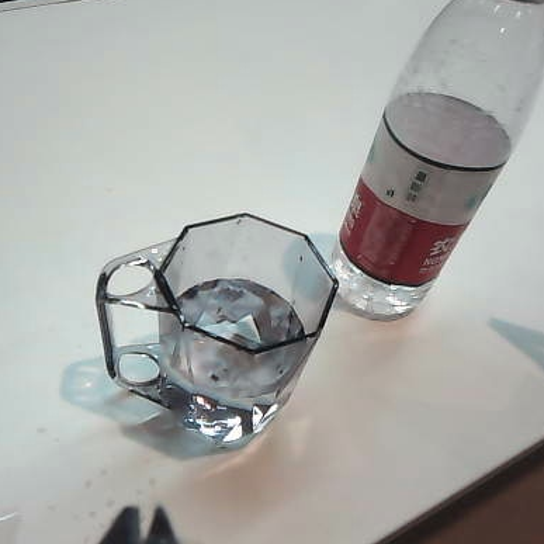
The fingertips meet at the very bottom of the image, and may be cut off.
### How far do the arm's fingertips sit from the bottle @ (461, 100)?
About 10.9 inches.

